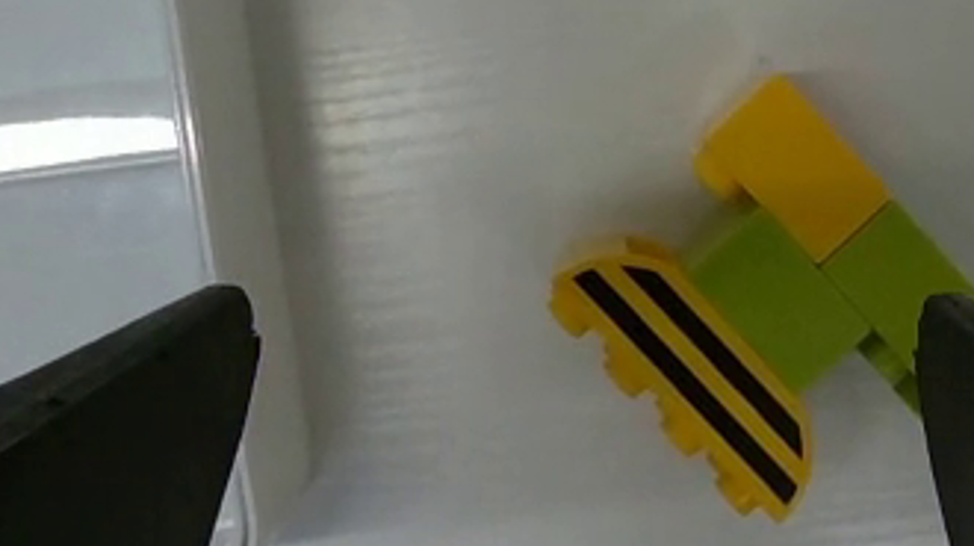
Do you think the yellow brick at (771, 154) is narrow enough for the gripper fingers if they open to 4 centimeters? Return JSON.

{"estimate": true}

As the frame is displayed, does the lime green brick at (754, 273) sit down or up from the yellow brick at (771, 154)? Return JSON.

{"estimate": "down"}

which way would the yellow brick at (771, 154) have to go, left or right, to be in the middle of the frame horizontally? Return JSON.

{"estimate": "left"}

